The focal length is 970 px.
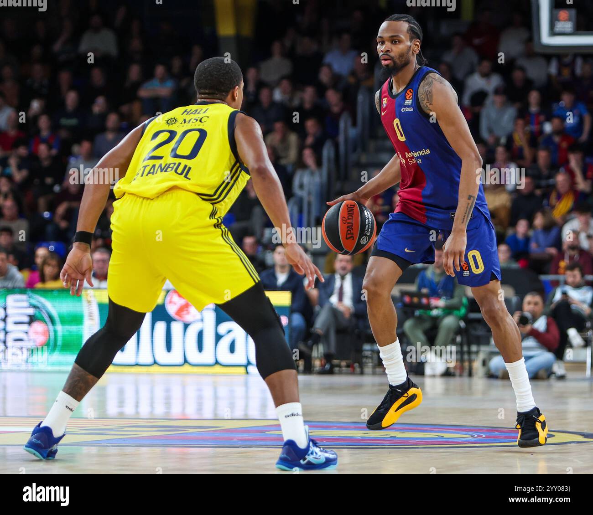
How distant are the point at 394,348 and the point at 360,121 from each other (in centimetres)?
1060

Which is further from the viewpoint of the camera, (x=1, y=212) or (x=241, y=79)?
(x=1, y=212)

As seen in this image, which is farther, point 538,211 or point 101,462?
point 538,211

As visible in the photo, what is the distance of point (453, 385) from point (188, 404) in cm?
317

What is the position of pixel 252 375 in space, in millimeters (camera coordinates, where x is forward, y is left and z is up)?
(11078, 505, -1353)

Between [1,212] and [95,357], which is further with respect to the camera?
[1,212]

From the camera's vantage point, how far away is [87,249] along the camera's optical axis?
14.7ft

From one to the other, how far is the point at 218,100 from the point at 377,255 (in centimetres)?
141

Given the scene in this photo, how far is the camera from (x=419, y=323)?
11391 mm

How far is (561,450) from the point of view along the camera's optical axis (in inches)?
189

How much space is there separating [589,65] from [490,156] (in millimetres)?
2799

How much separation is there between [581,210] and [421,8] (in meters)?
6.73

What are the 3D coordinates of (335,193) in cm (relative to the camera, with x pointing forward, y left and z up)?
(1513, -62, 100)

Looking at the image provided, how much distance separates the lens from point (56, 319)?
11406 millimetres

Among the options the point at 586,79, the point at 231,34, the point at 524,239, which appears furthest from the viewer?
the point at 231,34

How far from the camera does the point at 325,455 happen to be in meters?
4.07

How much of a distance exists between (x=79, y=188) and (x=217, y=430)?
11.0 metres

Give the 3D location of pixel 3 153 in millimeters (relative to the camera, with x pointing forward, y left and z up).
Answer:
(16891, 5129, 1816)

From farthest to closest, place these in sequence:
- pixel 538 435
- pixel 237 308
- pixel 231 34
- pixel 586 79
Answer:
1. pixel 231 34
2. pixel 586 79
3. pixel 538 435
4. pixel 237 308

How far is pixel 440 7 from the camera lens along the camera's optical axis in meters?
19.1

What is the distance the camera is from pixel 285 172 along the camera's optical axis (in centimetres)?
1516

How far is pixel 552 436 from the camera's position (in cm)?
542
